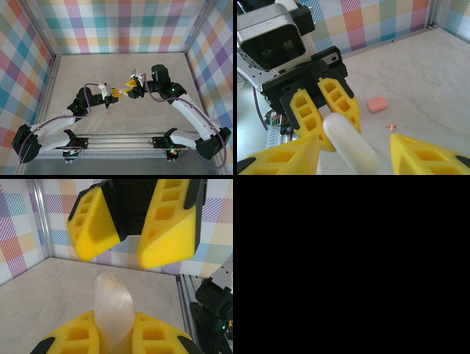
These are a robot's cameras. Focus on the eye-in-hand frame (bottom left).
the white case near 111,303 distance from lens (cm) = 6.6
depth at pixel 213,226 (cm) = 57.9
pixel 119,321 camera depth (cm) = 6.4
pixel 222,294 camera range (cm) = 32.7
pixel 32,208-pixel 46,333 closer to camera = pixel 46,333
pixel 225,347 vs pixel 197,266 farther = pixel 197,266
